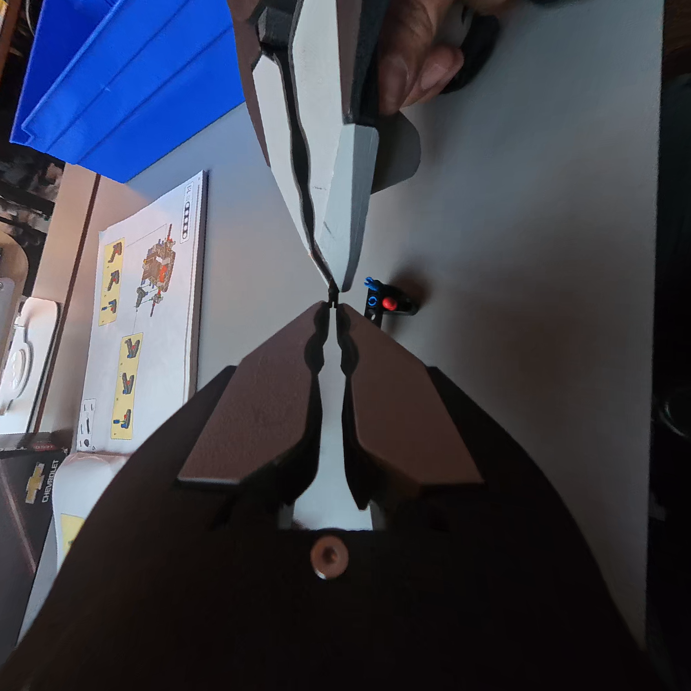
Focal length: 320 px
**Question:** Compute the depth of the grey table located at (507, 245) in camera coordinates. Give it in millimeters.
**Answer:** 154mm

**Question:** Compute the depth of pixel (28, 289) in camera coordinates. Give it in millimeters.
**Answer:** 1210mm

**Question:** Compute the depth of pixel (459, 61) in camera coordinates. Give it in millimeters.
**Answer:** 147mm

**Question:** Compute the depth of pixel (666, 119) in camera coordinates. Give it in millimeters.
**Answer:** 214mm

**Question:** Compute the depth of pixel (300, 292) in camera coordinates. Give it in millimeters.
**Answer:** 214mm

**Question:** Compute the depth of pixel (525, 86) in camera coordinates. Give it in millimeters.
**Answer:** 160mm

